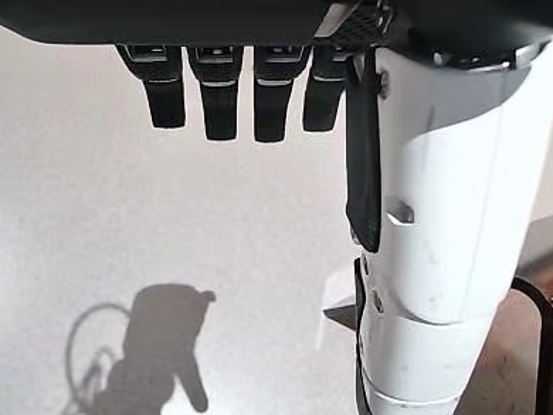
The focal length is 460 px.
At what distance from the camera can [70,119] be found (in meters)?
0.72

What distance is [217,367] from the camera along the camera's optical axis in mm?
606

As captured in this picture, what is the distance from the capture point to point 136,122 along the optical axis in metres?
0.75

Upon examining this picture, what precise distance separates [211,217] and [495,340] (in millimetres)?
440

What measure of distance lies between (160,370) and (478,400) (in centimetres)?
41.7

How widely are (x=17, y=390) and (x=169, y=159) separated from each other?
370 millimetres

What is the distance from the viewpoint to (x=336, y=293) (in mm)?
679

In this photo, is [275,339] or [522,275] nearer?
[522,275]

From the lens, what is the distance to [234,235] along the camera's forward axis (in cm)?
69.0

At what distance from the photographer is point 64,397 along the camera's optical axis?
55.8 cm

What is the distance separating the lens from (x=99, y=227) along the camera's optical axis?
2.152 ft

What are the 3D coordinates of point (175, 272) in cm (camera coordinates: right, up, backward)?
(-14.5, -9.2, -64.9)

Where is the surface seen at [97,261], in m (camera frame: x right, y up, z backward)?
(-0.252, -0.075, -0.634)

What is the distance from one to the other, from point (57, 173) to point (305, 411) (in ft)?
1.60

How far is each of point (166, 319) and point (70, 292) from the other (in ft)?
0.44

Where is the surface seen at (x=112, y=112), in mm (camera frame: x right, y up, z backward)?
(-277, 160, -745)

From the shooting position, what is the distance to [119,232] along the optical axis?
25.93 inches

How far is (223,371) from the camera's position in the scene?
23.82 inches

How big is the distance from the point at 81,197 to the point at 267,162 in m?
0.30

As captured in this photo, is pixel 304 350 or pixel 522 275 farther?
pixel 304 350
